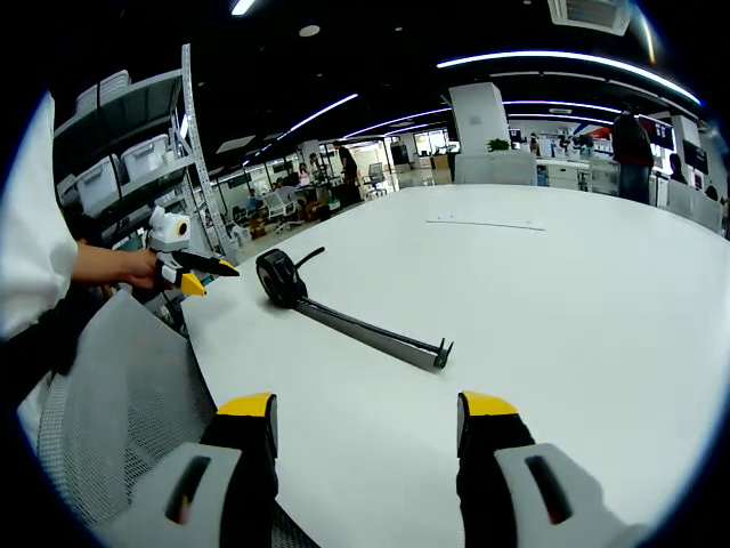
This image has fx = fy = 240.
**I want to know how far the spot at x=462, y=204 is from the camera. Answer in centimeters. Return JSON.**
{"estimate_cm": 68}

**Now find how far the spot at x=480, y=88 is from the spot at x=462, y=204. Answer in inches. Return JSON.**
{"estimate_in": 193}

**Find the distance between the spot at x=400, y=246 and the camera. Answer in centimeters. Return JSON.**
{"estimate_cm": 48}

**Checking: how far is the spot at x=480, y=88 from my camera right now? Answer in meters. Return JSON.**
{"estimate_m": 3.28}

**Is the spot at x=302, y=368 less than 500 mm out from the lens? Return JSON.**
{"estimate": true}

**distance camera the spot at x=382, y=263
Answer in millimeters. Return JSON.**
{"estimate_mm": 424}

